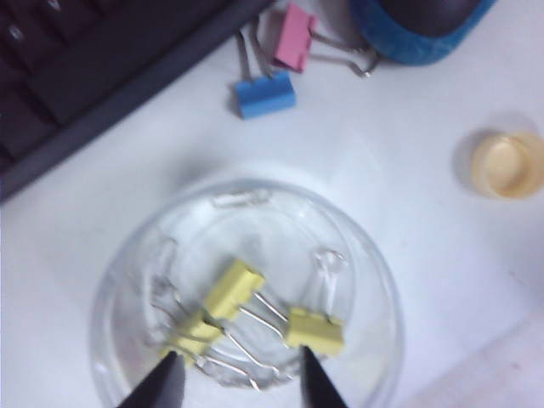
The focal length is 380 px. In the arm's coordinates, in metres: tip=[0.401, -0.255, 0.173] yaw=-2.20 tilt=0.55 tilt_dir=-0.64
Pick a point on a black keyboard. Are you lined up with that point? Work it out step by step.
Black keyboard: pixel (82, 61)
Spot straight below the gripper: (256, 293)
Gap right in the picture ≈ -0.074 m
Gap up in the picture ≈ 0.096 m
Picture right, in the arm's axes = (cos(yaw), sin(yaw)) = (cos(-2.20), sin(-2.20)) = (-0.589, -0.808)
Picture up, in the arm's axes = (-sin(yaw), cos(yaw)) = (0.808, -0.589)
Move = gap right × picture right + gap up × picture up = -0.074 × (-0.589, -0.808) + 0.096 × (0.808, -0.589) = (0.121, 0.003) m
New position = tip + move = (0.401, -0.255) + (0.121, 0.003) = (0.522, -0.252) m
Length of the move = √(0.121² + 0.003²) = 0.121 m
Lined up (within 0.02 m)? 0.121 ≥ 0.02, so no
